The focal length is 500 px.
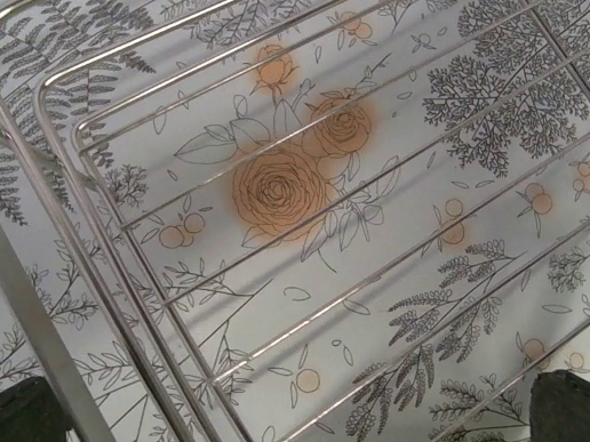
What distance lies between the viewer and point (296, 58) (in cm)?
22.2

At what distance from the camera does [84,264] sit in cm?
18.6

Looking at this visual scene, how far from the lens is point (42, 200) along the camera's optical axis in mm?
188

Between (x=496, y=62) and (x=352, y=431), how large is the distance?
182mm

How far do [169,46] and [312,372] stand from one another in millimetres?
149

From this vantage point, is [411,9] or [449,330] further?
[411,9]

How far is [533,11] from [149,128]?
198 mm

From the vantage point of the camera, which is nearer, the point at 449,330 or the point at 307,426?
the point at 307,426

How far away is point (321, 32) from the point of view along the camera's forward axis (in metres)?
0.227

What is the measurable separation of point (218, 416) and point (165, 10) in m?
0.171

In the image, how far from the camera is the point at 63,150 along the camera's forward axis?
195 mm

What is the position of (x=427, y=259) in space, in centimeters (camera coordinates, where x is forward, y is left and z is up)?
(21.2, -5.6, -1.7)

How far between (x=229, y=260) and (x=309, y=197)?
0.043m

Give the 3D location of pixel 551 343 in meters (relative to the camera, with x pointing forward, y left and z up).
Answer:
(0.214, -0.111, -0.053)

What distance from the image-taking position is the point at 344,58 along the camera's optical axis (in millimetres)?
226

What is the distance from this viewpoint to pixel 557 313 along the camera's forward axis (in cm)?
21.7

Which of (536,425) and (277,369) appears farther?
(277,369)

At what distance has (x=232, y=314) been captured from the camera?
0.634ft

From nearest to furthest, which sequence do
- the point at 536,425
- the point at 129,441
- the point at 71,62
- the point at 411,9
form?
the point at 536,425 < the point at 129,441 < the point at 71,62 < the point at 411,9

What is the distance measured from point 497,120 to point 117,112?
0.562ft

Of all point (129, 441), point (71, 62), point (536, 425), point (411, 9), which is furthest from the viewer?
point (411, 9)

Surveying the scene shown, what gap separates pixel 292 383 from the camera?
0.192m

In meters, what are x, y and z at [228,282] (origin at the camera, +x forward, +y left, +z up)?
(0.196, 0.027, -0.024)
